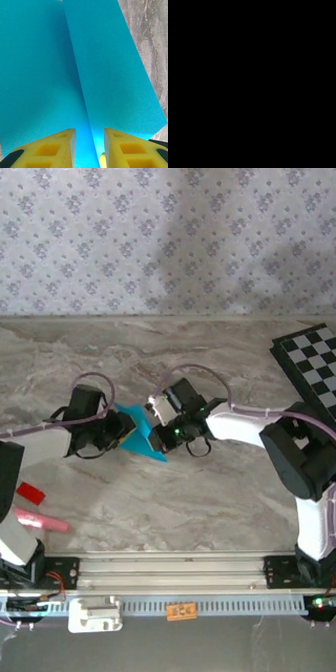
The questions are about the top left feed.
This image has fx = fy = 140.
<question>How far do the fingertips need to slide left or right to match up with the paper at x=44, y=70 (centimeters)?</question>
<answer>It's 3.1 centimeters left.</answer>
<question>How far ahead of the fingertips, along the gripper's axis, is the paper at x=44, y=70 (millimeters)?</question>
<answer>About 18 millimeters.</answer>
